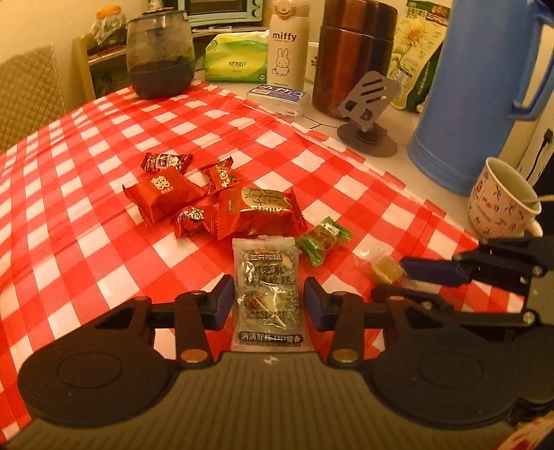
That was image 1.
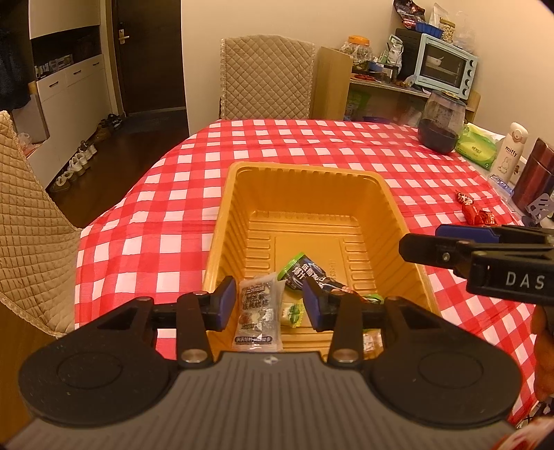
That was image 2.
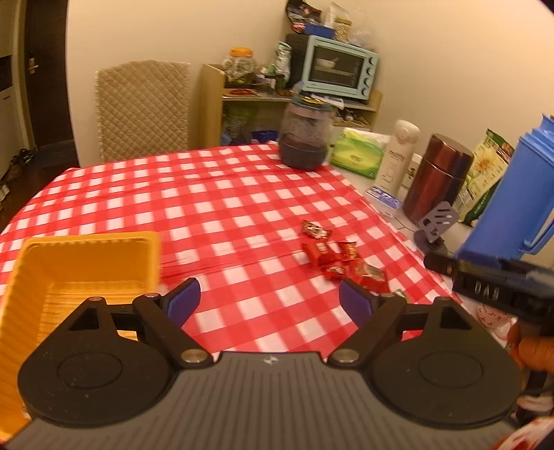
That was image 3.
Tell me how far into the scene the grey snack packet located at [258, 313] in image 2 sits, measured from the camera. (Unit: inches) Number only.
9.0
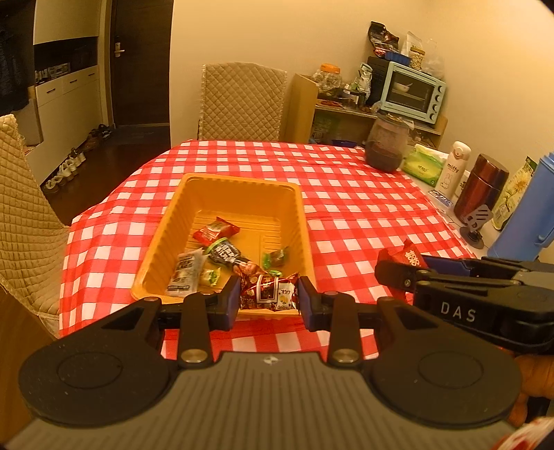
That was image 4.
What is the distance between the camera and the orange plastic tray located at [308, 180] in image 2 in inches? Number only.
13.7
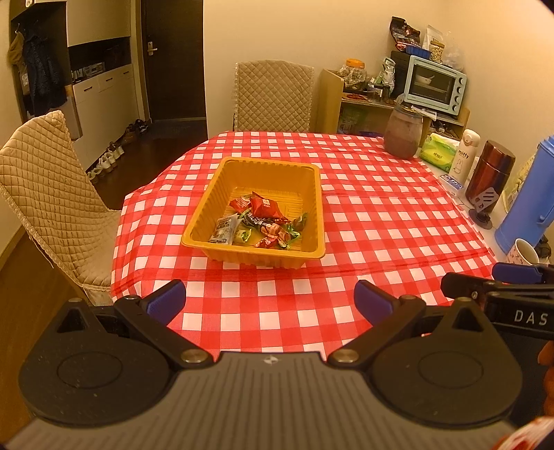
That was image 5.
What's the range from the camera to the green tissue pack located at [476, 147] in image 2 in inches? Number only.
22.6
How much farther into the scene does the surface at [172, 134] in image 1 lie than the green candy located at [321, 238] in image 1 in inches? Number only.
4.7
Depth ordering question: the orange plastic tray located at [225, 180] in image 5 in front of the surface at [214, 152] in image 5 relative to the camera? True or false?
true
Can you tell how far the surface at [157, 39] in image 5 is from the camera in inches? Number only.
94.4
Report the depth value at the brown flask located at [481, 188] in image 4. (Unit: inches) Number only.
20.5
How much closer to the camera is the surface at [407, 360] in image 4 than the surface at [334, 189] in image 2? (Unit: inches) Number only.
11.9
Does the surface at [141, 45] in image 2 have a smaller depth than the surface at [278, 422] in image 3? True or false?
false
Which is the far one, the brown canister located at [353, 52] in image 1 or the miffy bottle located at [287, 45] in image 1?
miffy bottle
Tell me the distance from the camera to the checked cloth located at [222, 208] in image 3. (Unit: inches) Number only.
18.3
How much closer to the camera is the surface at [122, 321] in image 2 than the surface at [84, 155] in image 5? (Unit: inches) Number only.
70.0
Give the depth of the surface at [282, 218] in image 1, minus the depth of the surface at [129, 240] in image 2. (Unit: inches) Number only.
-4.8
